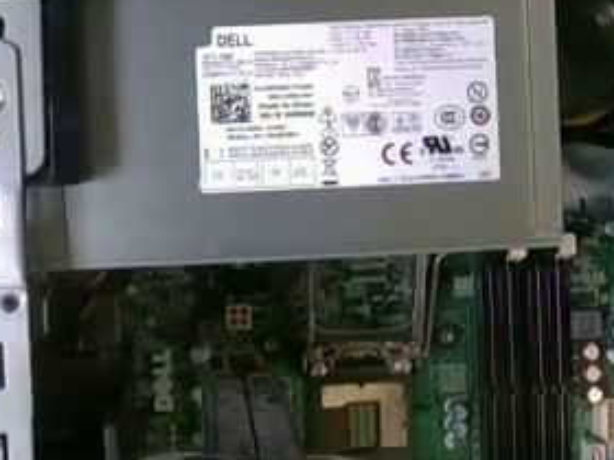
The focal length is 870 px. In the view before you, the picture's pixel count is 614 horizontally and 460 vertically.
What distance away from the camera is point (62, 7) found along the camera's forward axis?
20.0 centimetres

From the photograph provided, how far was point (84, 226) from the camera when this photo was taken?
21.8 cm

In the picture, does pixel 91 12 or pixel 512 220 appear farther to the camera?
pixel 512 220

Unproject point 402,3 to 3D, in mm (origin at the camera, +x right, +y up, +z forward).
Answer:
(24, 59, 225)

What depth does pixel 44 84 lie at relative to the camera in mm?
200

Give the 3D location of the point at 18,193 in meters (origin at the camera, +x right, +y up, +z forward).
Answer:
(-0.069, 0.008, 0.200)

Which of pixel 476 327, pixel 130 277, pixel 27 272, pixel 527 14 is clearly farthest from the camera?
pixel 476 327

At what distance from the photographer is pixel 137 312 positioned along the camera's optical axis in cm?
36.6

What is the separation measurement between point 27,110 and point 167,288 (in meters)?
0.175

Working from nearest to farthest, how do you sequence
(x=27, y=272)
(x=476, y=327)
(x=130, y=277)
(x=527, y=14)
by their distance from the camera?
(x=27, y=272)
(x=527, y=14)
(x=130, y=277)
(x=476, y=327)

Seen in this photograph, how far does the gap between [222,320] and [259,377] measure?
2.8 centimetres

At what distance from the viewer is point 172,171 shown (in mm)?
220

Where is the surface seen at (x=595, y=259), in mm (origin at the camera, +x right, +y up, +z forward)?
(122, -12, 395)

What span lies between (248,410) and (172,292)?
0.221 m

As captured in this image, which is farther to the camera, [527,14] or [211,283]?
[211,283]

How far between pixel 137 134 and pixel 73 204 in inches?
0.95

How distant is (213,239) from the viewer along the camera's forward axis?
224mm

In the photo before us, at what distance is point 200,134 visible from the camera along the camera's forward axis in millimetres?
220

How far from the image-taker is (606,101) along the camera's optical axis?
0.388 m

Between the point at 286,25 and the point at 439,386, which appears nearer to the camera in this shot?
the point at 286,25

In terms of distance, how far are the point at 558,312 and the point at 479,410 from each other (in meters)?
0.054

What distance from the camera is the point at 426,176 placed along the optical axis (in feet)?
0.756

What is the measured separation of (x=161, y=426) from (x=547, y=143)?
21.3 centimetres
